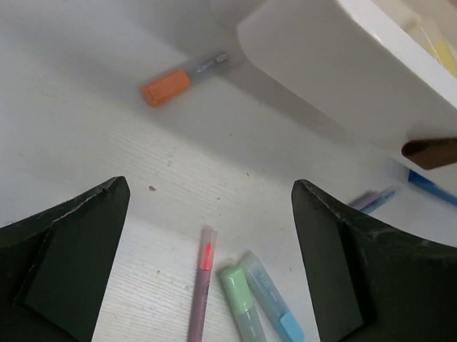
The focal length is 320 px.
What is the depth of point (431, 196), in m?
0.485
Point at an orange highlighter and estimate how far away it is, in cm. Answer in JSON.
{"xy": [162, 89], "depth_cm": 30.6}
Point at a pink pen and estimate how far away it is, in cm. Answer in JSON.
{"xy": [209, 236], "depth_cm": 32.8}
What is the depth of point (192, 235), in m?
0.323
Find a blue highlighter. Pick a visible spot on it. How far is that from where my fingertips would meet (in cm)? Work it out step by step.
Where the fingertips would meet: pixel (209, 185), depth: about 14.9 cm
Blue highlighter: pixel (262, 285), depth: about 34.1 cm
Ahead = object depth - fingertip depth = 34.1 - 14.9 = 19.2 cm
Right of the fingertips: about 5.0 cm
Down from the fingertips: about 12.8 cm
Straight-line distance = sqrt(ahead^2 + right^2 + down^2) = sqrt(19.2^2 + 5.0^2 + 12.8^2) = 23.6 cm
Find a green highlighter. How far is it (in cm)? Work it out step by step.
Pixel: (233, 276)
Edge pixels: (231, 310), (253, 302)
Span in the image = sqrt((253 - 231)^2 + (310 - 302)^2) = 23 px
Actual span: about 2.4 cm
Depth = focal length * actual span / span in the image = 320 * 2.4 / 23 = 33.4 cm
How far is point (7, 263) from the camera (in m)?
0.068
